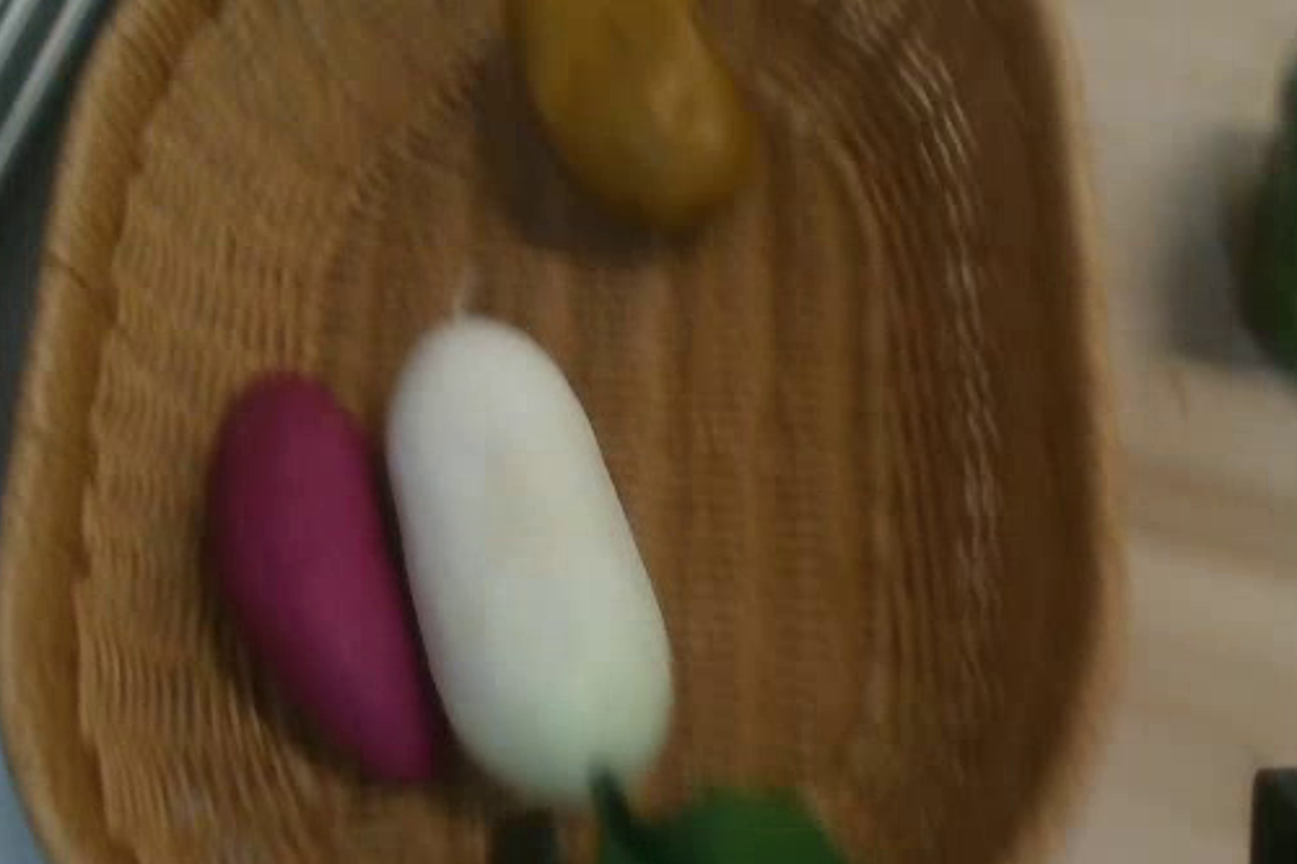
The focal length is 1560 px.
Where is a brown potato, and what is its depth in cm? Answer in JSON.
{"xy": [636, 97], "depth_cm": 43.7}
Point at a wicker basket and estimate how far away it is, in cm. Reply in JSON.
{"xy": [836, 390], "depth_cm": 44.3}
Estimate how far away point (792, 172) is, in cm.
46.9
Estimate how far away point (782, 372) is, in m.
0.447
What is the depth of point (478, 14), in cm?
48.7
